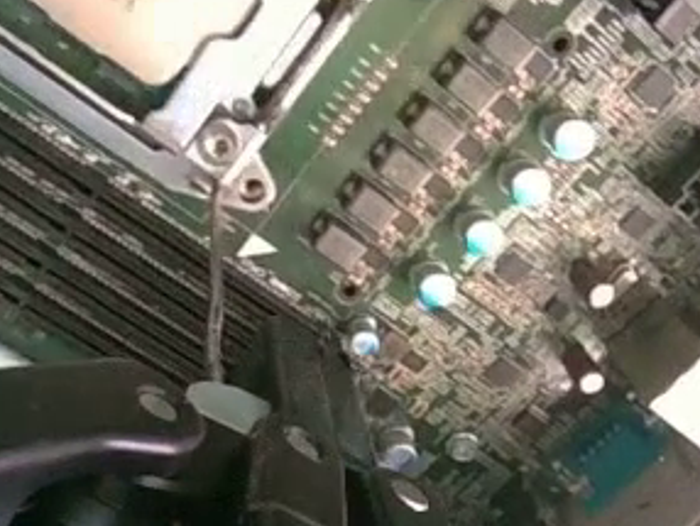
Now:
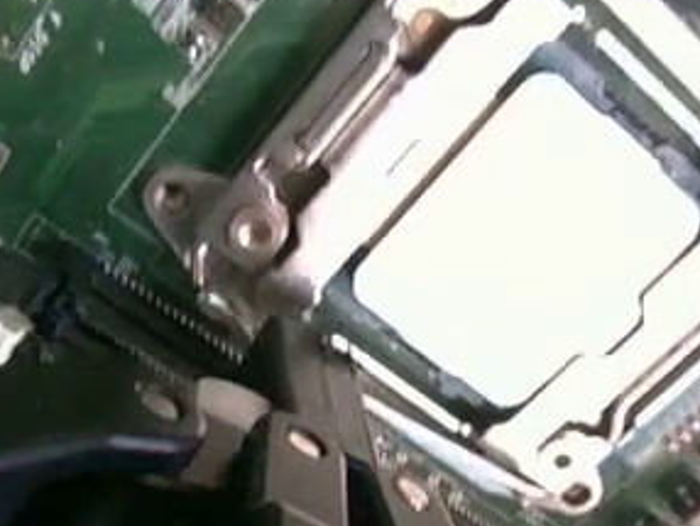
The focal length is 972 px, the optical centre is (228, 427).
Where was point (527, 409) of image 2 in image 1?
[177, 94]
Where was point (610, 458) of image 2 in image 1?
[268, 147]
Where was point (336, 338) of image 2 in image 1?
[5, 33]
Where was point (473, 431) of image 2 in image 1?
[136, 119]
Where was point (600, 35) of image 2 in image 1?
out of view
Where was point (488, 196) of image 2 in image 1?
out of view
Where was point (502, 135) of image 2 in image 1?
out of view
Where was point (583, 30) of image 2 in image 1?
out of view
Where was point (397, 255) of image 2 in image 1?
out of view
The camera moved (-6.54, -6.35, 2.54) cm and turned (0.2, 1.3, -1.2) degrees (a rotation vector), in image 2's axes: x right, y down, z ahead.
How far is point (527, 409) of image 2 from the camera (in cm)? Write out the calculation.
Match in image 1: (177, 94)
Lens distortion: small
Without the rotation = (177, 94) rotated by (-0.2, -1.3, 1.2) degrees = (162, 96)
Parallax in x = 162 - 527 = -365 px
Pixels from centre = 162 - 228 = -66 px
Depth = (focal length × move right - pixels from centre × move ahead) / parallax = (972 × (-6.54) - (-66) × 2.54) / (-365) = (-6356.88 - (-167.64)) / (-365) = -6189.24 / (-365) = 17.0 cm
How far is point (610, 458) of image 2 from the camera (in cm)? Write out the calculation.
Match in image 1: (268, 147)
Lens distortion: small
Without the rotation = (268, 147) rotated by (-0.2, -1.3, 1.2) degrees = (252, 152)
Parallax in x = 252 - 610 = -358 px
Pixels from centre = 252 - 228 = 24 px
Depth = (focal length × move right - pixels from centre × move ahead) / parallax = (972 × (-6.54) - 24 × 2.54) / (-358) = (-6356.88 - 60.96) / (-358) = -6417.84 / (-358) = 17.9 cm
